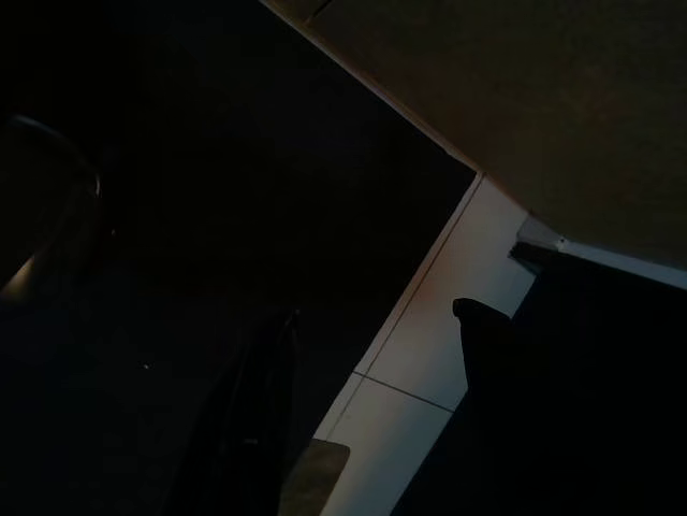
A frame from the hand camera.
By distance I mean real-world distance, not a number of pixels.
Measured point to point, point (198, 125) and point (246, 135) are seven centimetres apart.
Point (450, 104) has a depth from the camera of fifty-one centimetres.
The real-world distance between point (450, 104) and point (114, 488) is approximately seventy-six centimetres.
